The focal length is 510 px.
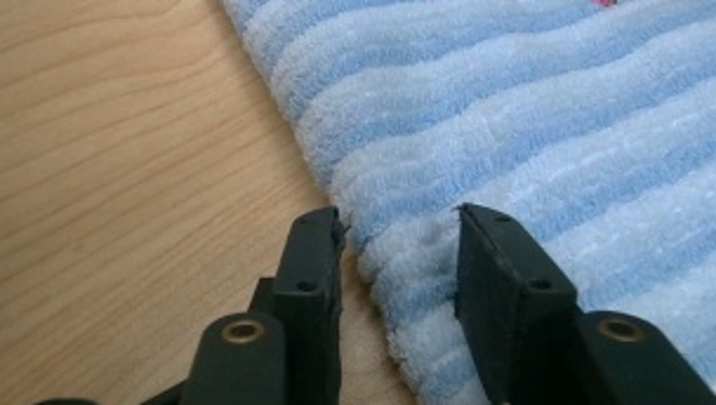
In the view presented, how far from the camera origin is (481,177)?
0.342 feet

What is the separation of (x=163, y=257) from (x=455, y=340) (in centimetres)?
6.9

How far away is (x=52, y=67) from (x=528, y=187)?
0.439 ft

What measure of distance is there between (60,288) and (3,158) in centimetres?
4.2

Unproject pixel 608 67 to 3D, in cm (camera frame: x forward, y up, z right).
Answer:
(14.2, 3.7, 6.8)

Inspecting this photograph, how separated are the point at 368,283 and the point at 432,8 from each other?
0.083m

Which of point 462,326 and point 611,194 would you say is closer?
point 462,326

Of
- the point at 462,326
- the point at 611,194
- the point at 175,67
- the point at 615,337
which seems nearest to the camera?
the point at 615,337

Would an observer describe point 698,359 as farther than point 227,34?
No

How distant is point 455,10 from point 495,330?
9.7cm

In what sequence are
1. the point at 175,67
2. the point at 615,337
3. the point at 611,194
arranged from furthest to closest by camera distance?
the point at 175,67 → the point at 611,194 → the point at 615,337

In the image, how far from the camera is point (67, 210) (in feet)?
0.401

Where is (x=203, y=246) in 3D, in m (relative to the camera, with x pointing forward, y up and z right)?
(0.119, -0.010, -0.036)

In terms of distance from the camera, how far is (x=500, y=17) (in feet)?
0.475

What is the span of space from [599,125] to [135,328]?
12.1cm

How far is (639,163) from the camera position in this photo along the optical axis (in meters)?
0.126

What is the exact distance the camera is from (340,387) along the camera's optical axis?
0.103m

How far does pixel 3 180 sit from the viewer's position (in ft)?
0.412

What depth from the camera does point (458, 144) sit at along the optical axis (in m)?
0.110

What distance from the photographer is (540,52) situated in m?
0.141

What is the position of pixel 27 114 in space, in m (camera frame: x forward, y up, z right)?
(0.137, 0.024, -0.090)

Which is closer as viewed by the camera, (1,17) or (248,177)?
(248,177)

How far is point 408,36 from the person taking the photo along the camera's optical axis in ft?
0.444
